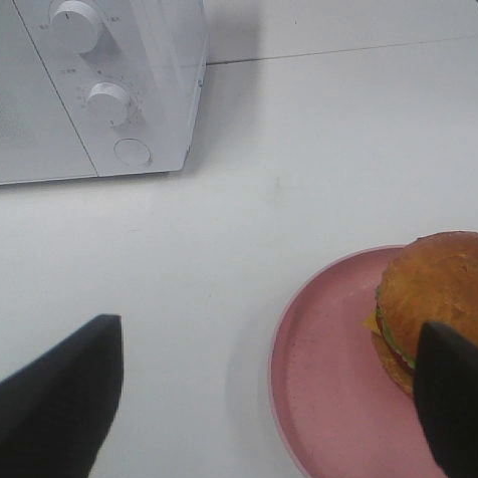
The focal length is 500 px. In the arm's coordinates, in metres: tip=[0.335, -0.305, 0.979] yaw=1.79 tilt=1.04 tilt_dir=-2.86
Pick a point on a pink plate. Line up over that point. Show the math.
Pink plate: at (318, 391)
Where the gripper would land: below the picture
Error right in the picture ≈ 0.010 m
Error up in the picture ≈ 0.078 m
Picture right, in the arm's axes = (cos(yaw), sin(yaw)) = (cos(1.79), sin(1.79)) = (-0.217, 0.976)
Picture up, in the arm's axes = (-sin(yaw), cos(yaw)) = (-0.976, -0.217)
Move = error right × picture right + error up × picture up = 0.010 × (-0.217, 0.976) + 0.078 × (-0.976, -0.217) = (-0.078, -0.007) m
Goal = tip + move = (0.335, -0.305) + (-0.078, -0.007) = (0.257, -0.312) m
Distance to move = √((-0.078)² + (-0.007)²) = 0.078 m
Lined up before the move (within 0.02 m)? 0.078 ≥ 0.02, so no
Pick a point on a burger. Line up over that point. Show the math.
Burger: at (460, 297)
Where the gripper would land: below the picture
Error right in the picture ≈ 0.095 m
Error up in the picture ≈ 0.095 m
Picture right, in the arm's axes = (cos(yaw), sin(yaw)) = (cos(1.79), sin(1.79)) = (-0.217, 0.976)
Picture up, in the arm's axes = (-sin(yaw), cos(yaw)) = (-0.976, -0.217)
Move = error right × picture right + error up × picture up = 0.095 × (-0.217, 0.976) + 0.095 × (-0.976, -0.217) = (-0.113, 0.072) m
Goal = tip + move = (0.335, -0.305) + (-0.113, 0.072) = (0.222, -0.233) m
Distance to move = √((-0.113)² + 0.072²) = 0.134 m
Lined up before the move (within 0.02 m)? 0.134 ≥ 0.02, so no
